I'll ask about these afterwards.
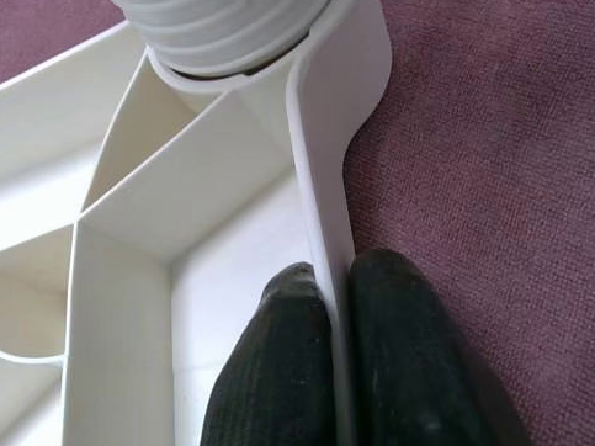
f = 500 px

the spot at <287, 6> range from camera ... 3.9 inches
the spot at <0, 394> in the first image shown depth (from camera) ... 5.7 inches
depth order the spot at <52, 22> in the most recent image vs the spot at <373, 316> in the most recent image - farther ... the spot at <52, 22> in the most recent image
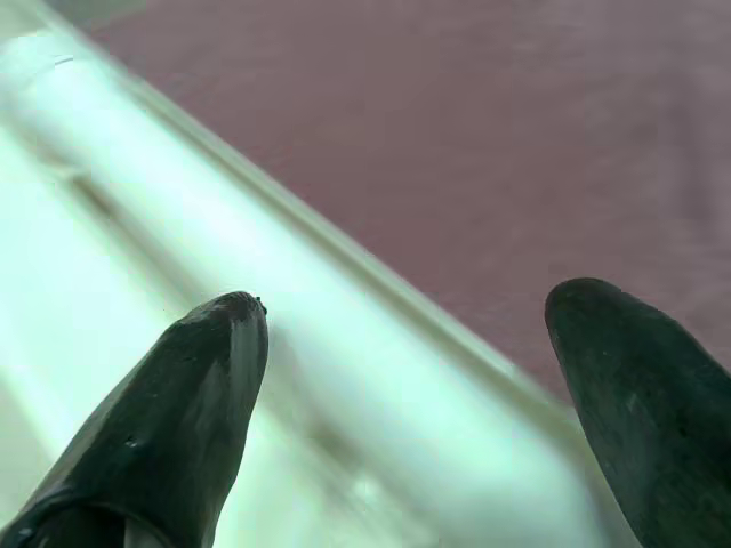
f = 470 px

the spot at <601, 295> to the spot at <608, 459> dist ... 1.2 inches
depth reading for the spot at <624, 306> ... 3.2 inches
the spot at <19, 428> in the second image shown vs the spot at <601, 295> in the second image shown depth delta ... 4.8 inches
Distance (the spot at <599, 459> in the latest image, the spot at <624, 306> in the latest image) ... 1.1 inches
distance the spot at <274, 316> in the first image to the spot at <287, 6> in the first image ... 2.5 inches
